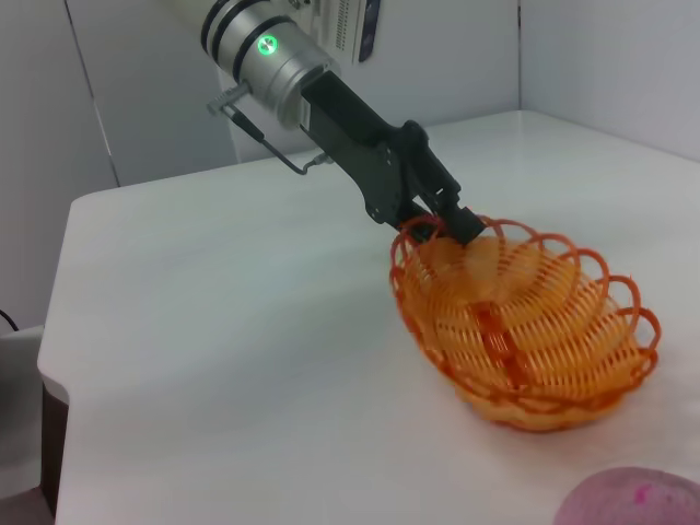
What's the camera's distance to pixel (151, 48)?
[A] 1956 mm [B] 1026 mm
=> B
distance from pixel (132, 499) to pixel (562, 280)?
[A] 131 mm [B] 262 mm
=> B
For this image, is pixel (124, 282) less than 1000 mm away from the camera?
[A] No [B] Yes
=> B
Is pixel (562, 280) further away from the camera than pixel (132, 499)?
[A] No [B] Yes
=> B
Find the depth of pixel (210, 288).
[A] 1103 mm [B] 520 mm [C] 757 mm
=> B
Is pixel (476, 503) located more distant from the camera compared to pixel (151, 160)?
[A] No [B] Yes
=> A
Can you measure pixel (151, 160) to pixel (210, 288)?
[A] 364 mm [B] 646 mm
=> B
